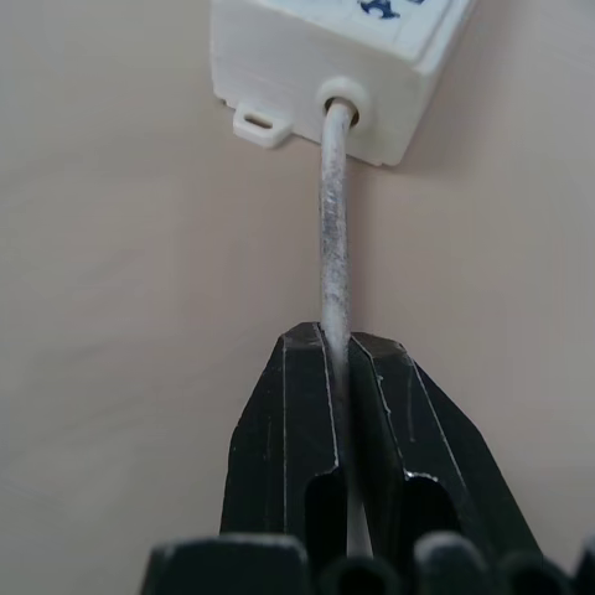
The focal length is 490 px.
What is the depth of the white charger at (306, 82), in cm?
13.0
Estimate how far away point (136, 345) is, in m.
0.116
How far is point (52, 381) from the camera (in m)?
0.111
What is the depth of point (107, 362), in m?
0.114
